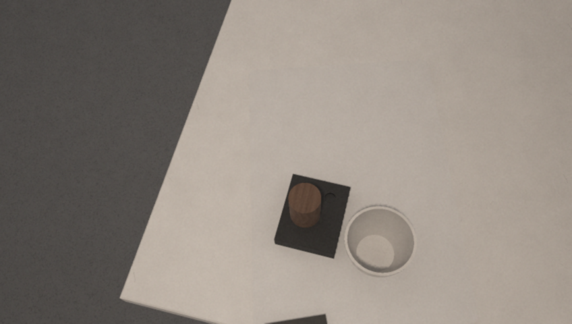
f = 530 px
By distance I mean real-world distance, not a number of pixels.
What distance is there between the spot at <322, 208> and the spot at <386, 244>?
10 cm
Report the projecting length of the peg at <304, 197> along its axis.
5 cm
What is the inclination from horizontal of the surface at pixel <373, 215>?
79 deg
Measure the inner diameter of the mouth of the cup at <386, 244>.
8 cm
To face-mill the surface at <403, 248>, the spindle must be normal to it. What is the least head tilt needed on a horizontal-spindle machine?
18 deg
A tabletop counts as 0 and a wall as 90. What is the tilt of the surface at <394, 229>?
73 deg
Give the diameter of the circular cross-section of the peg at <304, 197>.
4 cm
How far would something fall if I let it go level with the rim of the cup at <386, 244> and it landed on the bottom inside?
6 cm
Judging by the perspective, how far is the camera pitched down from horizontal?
65 deg
